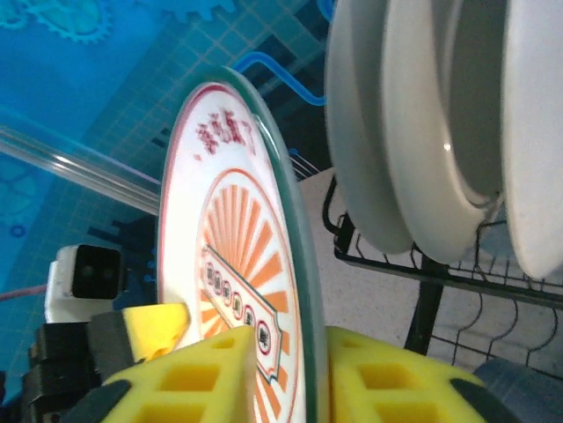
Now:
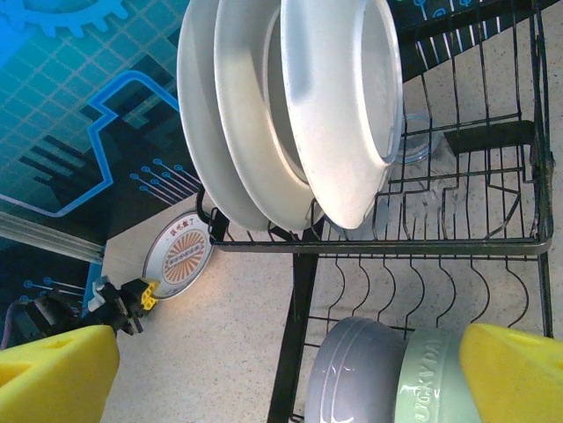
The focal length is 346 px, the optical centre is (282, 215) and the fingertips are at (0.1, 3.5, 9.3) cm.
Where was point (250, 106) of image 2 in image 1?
[424, 110]
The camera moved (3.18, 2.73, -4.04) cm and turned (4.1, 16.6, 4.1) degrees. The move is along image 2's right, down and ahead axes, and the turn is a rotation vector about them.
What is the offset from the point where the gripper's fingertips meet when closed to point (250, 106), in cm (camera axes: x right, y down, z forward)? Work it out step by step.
Same point in image 1: (424, 110)
Lens distortion: small
With the camera's turn undone = (424, 110) rotated by (-4.1, -16.6, -4.1) degrees = (309, 137)
Parallax in x = 309 - 250 = 59 px
Pixels from centre = 309 - 282 = 27 px
Depth = (focal length · move right - pixels from centre · move ahead) / parallax = (346 · 3.18 - 27 · (-4.04)) / 59 = (1100.28 - (-109.08)) / 59 = 1209.36 / 59 = 20.5 cm
Right of the camera = (x - centre x) · depth / focal length = (250 - 282) · 20.5 / 346 = -1.9 cm
Down from the camera = (y - centre y) · depth / focal length = (106 - 215) · 20.5 / 346 = -6.5 cm
From the fingertips = (right, down, depth) - fingertips = (-1.9, -6.5, 20.5) - (0.1, 3.5, 9.3) = (-2.0, -10.0, 11.2) cm
If I closed now, would that point be between the fingertips? no
